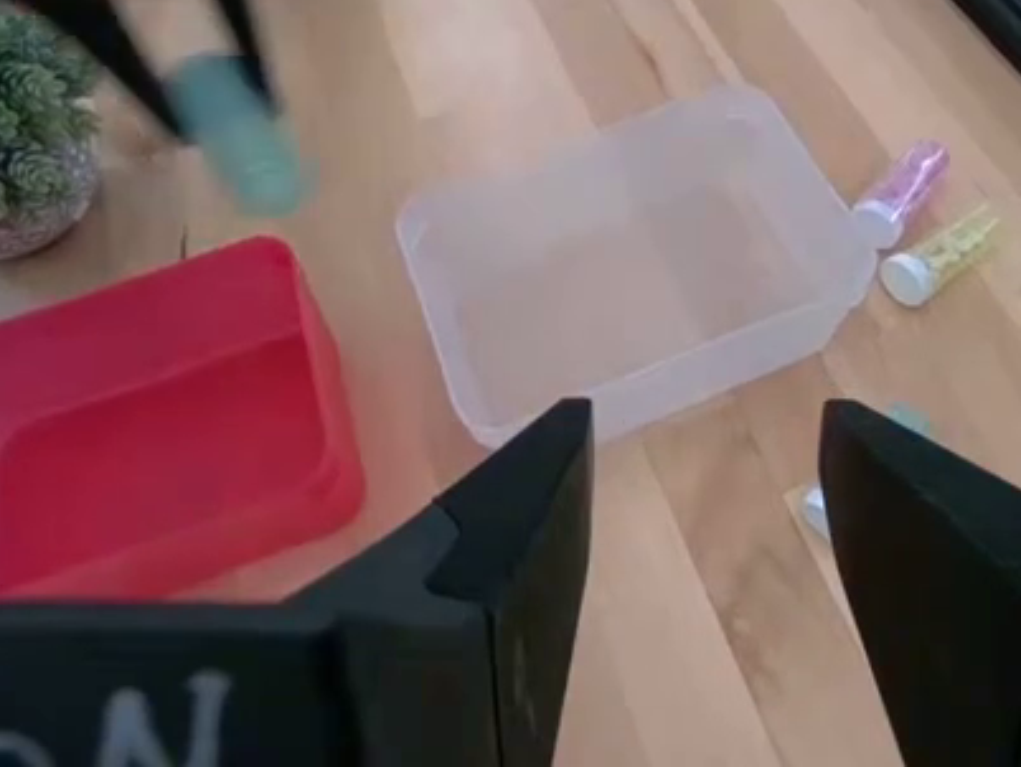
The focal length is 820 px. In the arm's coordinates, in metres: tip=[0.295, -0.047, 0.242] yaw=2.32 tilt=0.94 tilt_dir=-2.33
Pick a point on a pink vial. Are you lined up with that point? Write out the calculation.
Pink vial: pixel (905, 184)
Where the gripper would land if lowered vertically: (703, 709)
Gap right in the image ≈ 0.114 m
Gap up in the image ≈ 0.239 m
Image right, in the arm's axes = (cos(yaw), sin(yaw)) = (cos(2.32), sin(2.32)) = (-0.681, 0.732)
Image up, in the arm's axes = (-sin(yaw), cos(yaw)) = (-0.732, -0.681)
Move = gap right · image right + gap up · image up = 0.114 · (-0.681, 0.732) + 0.239 · (-0.732, -0.681) = (-0.253, -0.079) m
New position = tip + move = (0.295, -0.047) + (-0.253, -0.079) = (0.042, -0.126) m
Distance to move = √((-0.253)² + (-0.079)²) = 0.265 m
Lined up (within 0.02 m)? 0.265 ≥ 0.02, so no
